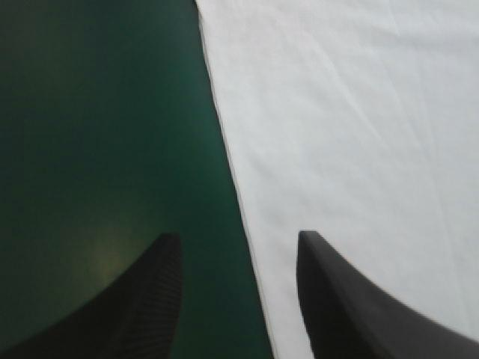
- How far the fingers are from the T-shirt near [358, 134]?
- 0.160 m
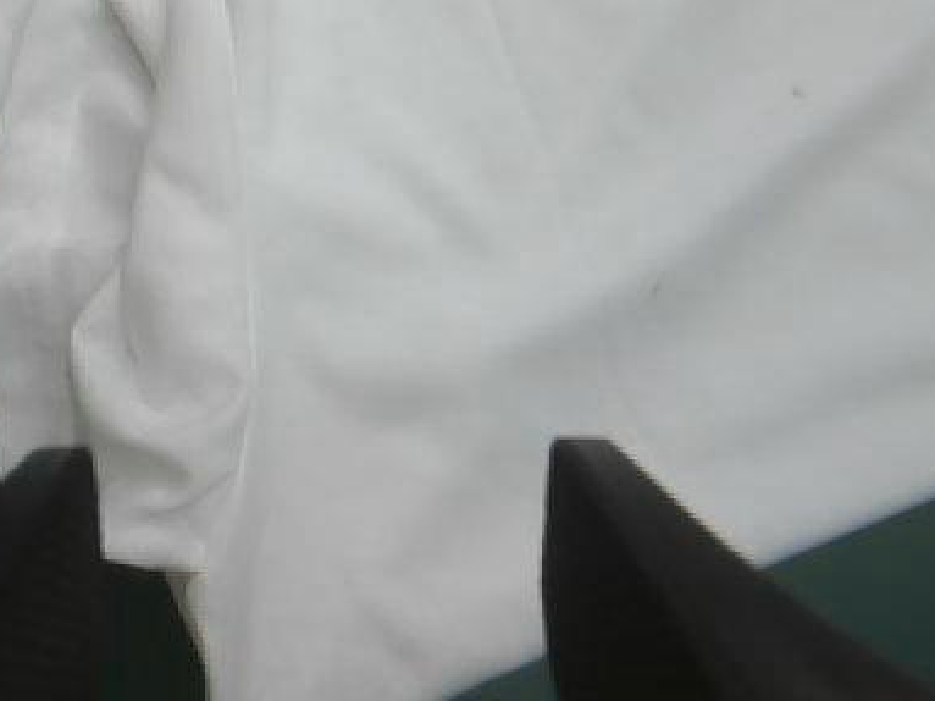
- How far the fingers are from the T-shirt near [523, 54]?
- 0.251 m
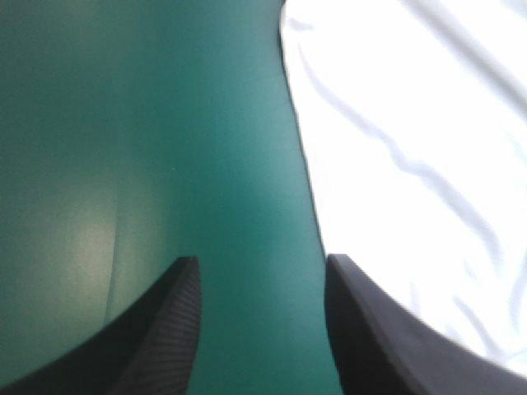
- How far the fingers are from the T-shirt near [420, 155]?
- 0.210 m
